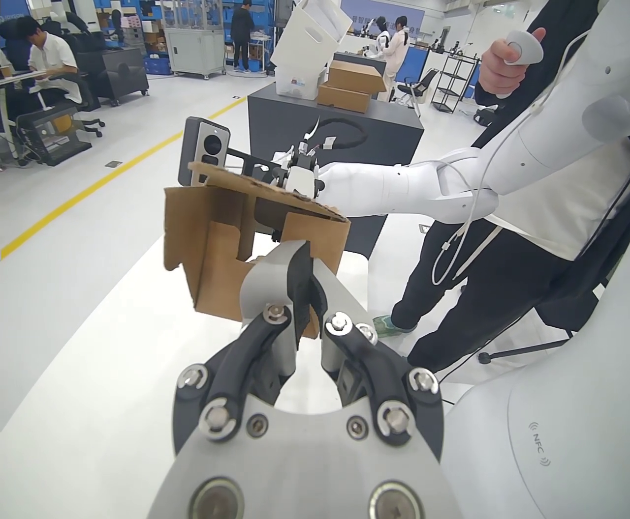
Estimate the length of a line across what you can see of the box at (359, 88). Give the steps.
Actual size: about 21.5 cm
Edges: (326, 81), (378, 92)
Size in pixels = sqrt((378 - 326)^2 + (92 - 81)^2) = 53 px
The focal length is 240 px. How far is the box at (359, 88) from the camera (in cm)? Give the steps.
Depth = focal length * actual size / size in pixels = 240 * 21.5 / 53 = 97.4 cm
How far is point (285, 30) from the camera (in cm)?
84.2
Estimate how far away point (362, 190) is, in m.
0.358
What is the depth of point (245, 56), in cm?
524.9
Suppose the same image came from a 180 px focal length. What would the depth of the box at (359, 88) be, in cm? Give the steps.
Depth = focal length * actual size / size in pixels = 180 * 21.5 / 53 = 73.0 cm
